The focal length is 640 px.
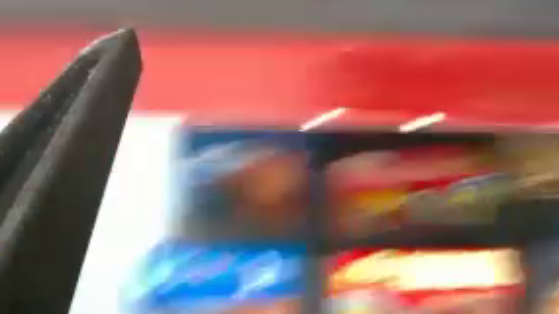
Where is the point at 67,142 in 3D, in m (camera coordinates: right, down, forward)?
(-0.032, -0.002, 0.100)

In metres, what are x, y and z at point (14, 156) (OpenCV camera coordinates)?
(-0.038, 0.000, 0.097)

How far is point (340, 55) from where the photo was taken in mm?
258

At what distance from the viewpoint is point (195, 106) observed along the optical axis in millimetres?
279

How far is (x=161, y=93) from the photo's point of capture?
27.5 cm

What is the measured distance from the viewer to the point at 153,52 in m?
0.266

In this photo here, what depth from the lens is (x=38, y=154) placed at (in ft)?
0.323

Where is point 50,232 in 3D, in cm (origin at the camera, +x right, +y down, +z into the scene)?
(-3.2, 1.0, 9.5)

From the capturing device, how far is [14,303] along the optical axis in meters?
0.086

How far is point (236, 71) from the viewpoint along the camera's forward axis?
26.7 centimetres

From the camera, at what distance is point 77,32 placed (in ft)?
0.903

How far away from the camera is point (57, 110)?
105 mm
